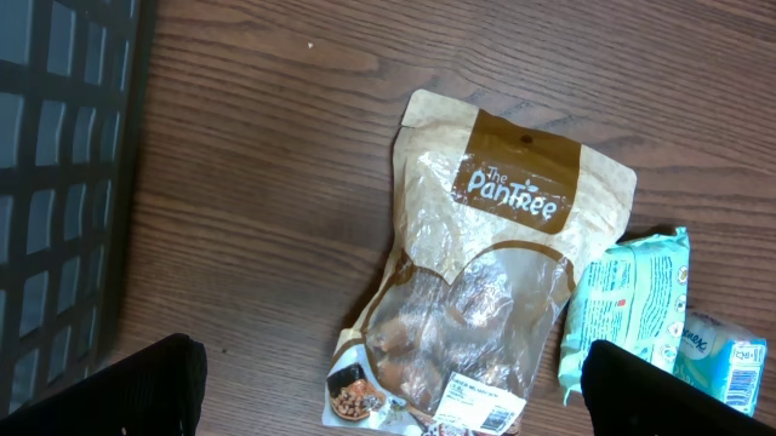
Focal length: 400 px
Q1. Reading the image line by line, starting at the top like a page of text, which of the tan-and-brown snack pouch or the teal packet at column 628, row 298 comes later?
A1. the teal packet

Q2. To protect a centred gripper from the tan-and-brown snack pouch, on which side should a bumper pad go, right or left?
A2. right

